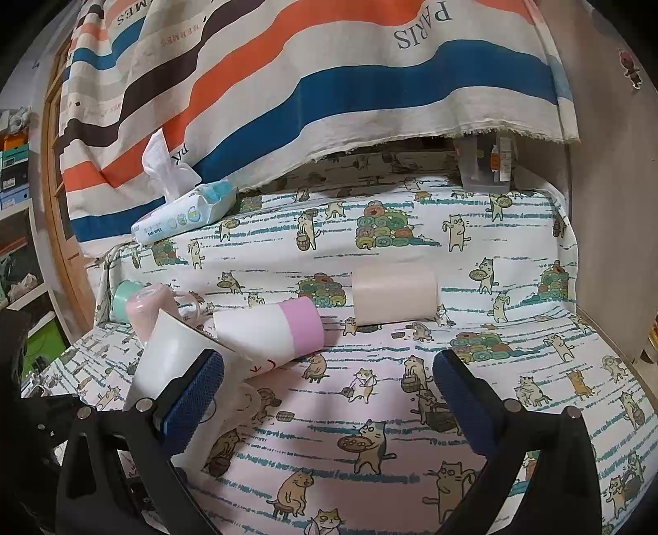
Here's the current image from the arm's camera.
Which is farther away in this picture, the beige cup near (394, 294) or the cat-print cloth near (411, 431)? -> The beige cup.
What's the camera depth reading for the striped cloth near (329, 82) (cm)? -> 23 cm.
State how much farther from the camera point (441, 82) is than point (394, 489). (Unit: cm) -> 10 cm.
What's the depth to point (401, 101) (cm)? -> 27 cm.
